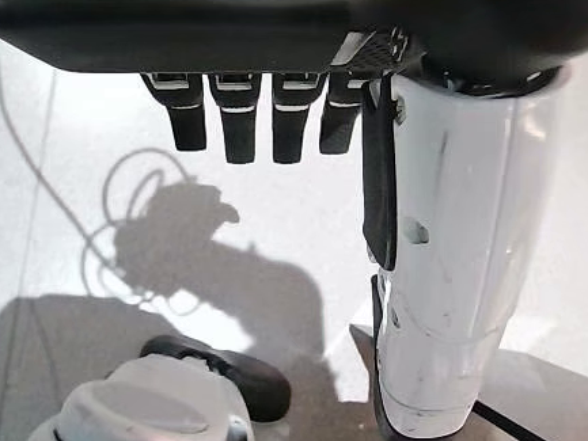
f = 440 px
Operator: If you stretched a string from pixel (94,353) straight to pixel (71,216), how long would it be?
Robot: Approx. 0.151 m
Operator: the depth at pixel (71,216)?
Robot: Approx. 0.483 m
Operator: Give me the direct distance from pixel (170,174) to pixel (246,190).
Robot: Approx. 0.094 m
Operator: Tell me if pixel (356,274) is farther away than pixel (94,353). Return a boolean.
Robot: True
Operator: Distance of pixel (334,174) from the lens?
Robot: Approx. 0.573 m
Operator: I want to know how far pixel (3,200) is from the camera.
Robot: Approx. 0.468 m
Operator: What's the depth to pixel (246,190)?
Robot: Approx. 0.540 m
